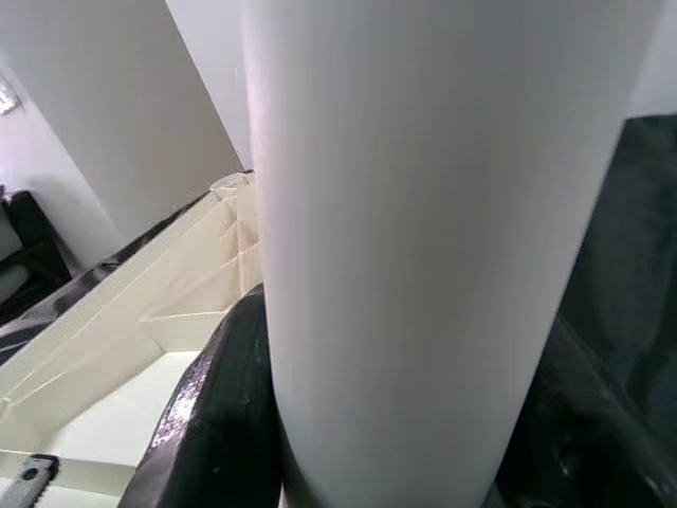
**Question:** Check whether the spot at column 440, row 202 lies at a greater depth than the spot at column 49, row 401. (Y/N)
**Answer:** N.

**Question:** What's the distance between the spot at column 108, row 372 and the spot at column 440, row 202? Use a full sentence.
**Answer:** A straight line from the spot at column 108, row 372 to the spot at column 440, row 202 would be 13.0 inches long.

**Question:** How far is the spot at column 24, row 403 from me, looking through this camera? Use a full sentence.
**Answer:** The spot at column 24, row 403 lies at roughly 11.2 inches from the camera.

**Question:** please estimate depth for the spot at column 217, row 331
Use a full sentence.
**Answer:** Seen from the camera, the spot at column 217, row 331 lies at a depth of 2.8 inches.

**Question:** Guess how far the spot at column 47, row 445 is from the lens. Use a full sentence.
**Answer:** In camera coordinates, the spot at column 47, row 445 has a depth of 10.7 inches.

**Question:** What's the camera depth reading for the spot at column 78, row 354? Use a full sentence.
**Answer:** In this image, the depth of the spot at column 78, row 354 is roughly 12.2 inches.

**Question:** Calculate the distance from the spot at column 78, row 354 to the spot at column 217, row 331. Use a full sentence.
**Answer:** The 3D distance between the spot at column 78, row 354 and the spot at column 217, row 331 comes to 11.9 inches.

